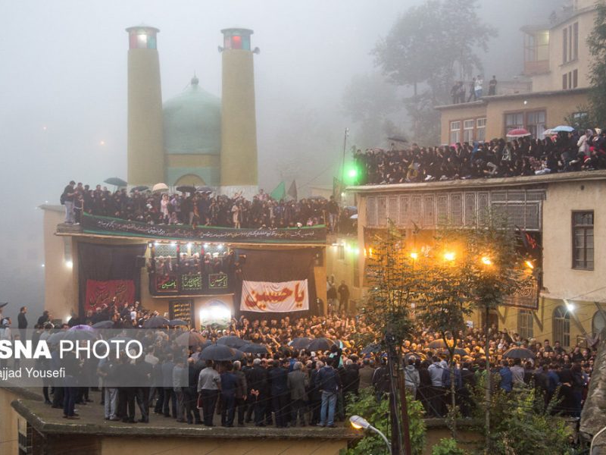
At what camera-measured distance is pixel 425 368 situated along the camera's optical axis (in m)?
17.7

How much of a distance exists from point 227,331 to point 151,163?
1895 centimetres

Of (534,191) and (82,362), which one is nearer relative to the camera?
(82,362)

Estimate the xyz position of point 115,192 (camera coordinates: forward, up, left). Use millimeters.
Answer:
(32286, 1318, 7014)

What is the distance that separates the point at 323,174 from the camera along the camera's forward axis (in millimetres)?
79532

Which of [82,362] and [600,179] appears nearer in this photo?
[82,362]

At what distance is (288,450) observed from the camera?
17092 mm

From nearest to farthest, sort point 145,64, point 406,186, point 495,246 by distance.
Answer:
point 495,246 < point 406,186 < point 145,64

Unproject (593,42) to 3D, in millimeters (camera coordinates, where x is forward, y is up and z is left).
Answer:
(35001, 7426, -11694)

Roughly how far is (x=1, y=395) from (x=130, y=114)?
24906 mm

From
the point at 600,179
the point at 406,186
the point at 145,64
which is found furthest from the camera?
the point at 145,64

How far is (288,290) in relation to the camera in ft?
114

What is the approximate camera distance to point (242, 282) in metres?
34.1

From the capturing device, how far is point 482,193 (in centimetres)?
2856

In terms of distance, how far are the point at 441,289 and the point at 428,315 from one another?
1.85 ft

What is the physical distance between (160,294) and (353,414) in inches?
717

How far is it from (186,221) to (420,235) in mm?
9011

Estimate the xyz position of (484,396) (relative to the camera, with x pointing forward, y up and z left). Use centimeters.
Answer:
(1508, -294, -315)

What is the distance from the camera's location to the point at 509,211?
27495 millimetres

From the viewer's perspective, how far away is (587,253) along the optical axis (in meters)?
25.4

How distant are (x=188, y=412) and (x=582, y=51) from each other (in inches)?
1298

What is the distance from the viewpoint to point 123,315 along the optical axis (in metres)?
28.4

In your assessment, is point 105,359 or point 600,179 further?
point 600,179
